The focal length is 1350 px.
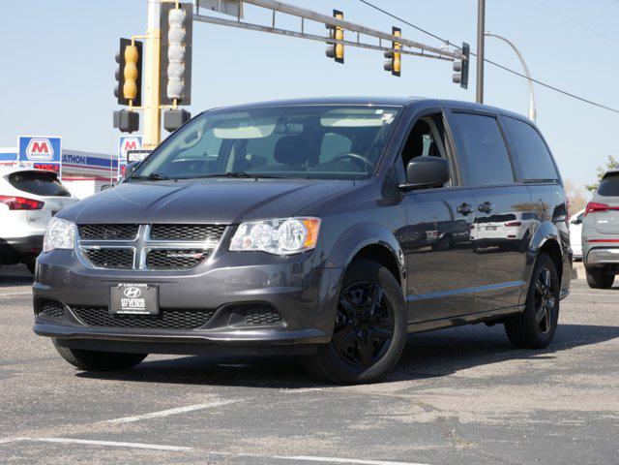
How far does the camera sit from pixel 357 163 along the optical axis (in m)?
8.49

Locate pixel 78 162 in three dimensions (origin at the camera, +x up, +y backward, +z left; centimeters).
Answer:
(317, -6088, 1042)

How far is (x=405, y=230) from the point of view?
842cm

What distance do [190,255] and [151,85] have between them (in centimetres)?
1586

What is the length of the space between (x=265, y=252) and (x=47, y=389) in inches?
58.2

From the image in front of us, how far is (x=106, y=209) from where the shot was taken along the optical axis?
7.94m

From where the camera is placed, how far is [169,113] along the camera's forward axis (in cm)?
2091

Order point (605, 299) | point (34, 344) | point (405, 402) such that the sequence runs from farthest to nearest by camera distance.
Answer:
1. point (605, 299)
2. point (34, 344)
3. point (405, 402)

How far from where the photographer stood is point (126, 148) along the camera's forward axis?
2389 cm

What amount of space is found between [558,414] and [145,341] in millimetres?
2347

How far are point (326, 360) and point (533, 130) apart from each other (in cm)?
435

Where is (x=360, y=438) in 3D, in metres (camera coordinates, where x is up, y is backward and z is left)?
(-0.92, -6.05, -0.23)

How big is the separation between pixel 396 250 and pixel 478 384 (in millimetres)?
951

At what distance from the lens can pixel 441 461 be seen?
5.52 metres

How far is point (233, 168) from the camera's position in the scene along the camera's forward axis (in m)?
8.73

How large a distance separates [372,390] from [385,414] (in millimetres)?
934

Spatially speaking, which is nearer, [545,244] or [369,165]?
[369,165]

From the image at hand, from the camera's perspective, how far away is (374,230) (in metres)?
8.06

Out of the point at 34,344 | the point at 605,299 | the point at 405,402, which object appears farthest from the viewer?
the point at 605,299

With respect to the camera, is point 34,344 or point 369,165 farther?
point 34,344

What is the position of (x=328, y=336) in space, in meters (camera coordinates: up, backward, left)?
(-0.59, -7.64, -0.11)

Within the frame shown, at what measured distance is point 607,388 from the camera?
26.2 ft

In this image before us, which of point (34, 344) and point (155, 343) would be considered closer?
point (155, 343)
